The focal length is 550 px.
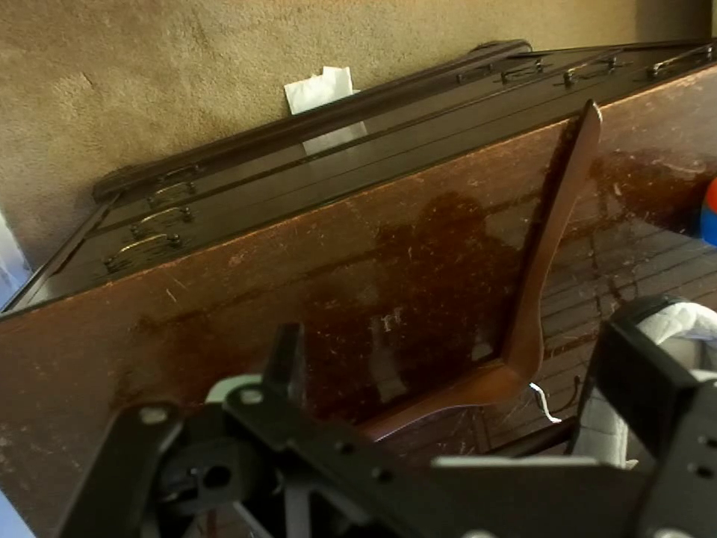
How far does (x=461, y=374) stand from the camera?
53.0 centimetres

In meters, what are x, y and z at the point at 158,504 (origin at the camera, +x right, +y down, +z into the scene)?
(-0.033, 0.039, 0.090)

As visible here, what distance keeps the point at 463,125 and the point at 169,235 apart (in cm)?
35.1

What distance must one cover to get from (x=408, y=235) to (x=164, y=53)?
84.1 centimetres

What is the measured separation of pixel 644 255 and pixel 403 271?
245 millimetres

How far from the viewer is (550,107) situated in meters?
0.568

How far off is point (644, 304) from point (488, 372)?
239mm

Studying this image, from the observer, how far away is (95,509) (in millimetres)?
83

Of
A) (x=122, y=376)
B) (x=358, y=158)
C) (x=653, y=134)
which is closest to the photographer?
(x=122, y=376)

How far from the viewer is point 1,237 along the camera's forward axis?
1.088 metres

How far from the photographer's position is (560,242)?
1.667 ft

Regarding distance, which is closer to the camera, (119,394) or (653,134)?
(119,394)

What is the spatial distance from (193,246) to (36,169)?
33.55 inches

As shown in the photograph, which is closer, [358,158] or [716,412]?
[716,412]

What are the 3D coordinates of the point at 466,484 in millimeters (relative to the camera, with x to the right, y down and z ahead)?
(18, 36, 91)

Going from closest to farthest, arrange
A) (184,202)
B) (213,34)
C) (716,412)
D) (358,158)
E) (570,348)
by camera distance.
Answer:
(716,412)
(570,348)
(358,158)
(184,202)
(213,34)

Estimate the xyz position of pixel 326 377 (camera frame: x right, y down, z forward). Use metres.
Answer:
(-0.029, 0.099, 0.497)

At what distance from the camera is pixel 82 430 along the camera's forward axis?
1.505ft

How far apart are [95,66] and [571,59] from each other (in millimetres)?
863

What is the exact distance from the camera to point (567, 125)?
0.470 meters

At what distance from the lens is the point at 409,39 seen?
117.2 cm

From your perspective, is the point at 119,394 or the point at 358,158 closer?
the point at 119,394

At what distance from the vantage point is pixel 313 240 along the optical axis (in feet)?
1.477
